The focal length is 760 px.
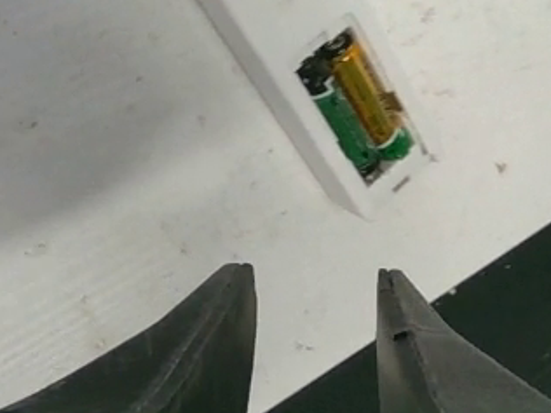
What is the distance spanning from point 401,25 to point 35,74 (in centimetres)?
11.4

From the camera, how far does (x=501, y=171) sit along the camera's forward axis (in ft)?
0.931

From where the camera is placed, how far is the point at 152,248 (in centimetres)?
22.6

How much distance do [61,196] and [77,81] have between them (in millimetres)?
31

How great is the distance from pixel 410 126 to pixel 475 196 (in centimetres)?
6.4

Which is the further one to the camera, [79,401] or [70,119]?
[70,119]

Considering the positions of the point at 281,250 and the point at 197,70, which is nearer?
the point at 197,70

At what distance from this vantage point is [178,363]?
0.094m

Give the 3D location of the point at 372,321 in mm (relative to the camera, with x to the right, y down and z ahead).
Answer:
(36, 42, 277)

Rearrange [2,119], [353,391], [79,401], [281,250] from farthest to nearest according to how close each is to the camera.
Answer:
[353,391] > [281,250] > [2,119] > [79,401]

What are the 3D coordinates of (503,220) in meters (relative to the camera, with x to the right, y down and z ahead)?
(0.091, 0.005, 0.293)

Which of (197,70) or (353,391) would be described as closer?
(197,70)

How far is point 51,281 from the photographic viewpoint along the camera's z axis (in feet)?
0.706

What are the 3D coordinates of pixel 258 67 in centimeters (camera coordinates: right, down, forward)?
(-0.4, -3.8, 20.6)

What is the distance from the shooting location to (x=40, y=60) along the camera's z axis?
19.5cm

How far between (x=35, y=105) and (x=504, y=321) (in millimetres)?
208

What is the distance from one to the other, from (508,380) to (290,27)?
0.438 ft

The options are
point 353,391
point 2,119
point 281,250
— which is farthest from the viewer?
point 353,391

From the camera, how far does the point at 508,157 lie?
0.284 meters

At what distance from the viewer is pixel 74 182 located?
0.209m

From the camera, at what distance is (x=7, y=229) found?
0.673 ft

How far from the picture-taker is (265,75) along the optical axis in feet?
0.681

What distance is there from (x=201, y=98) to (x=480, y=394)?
0.499 ft
